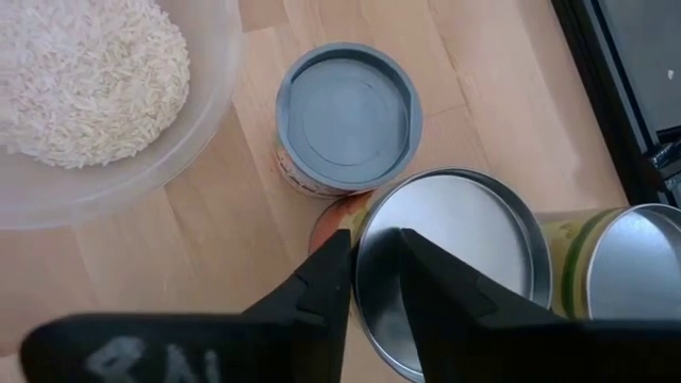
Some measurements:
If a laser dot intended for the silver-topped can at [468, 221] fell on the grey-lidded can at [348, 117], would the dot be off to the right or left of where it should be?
left
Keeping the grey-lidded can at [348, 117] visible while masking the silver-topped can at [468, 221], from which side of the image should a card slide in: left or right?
right
